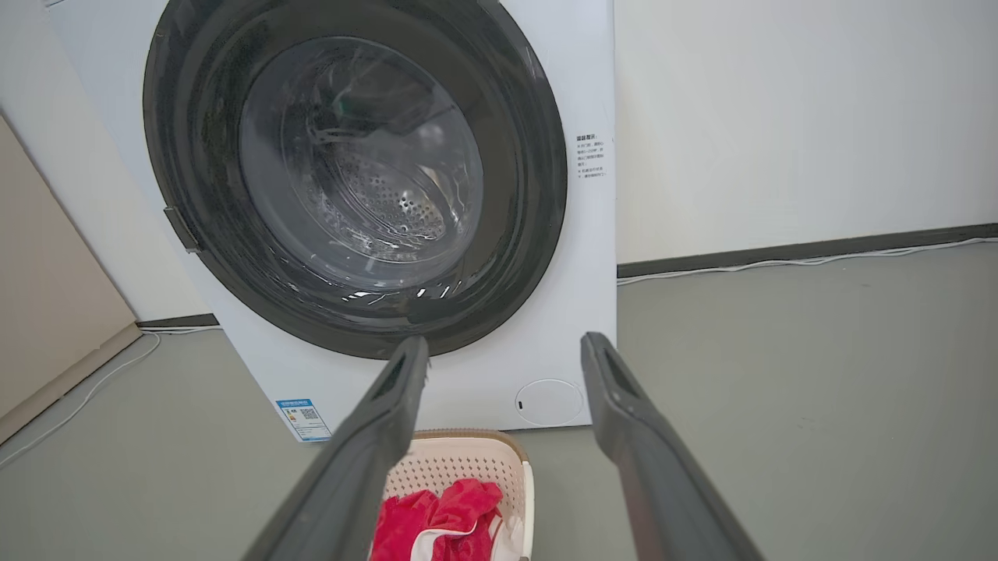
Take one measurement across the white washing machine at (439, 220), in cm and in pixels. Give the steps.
Real size ≈ 56.6 cm
Edges: (161, 220), (614, 220)
Apparent size = 614 - 161 = 453 px
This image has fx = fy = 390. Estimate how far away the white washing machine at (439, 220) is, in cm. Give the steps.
Distance = focal length · real size / apparent size = 390 · 56.6 / 453 = 48.7 cm
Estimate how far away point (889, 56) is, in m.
0.683
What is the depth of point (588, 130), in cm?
39.8
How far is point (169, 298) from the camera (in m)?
1.216
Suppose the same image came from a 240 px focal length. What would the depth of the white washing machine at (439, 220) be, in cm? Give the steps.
Distance = focal length · real size / apparent size = 240 · 56.6 / 453 = 30.0 cm
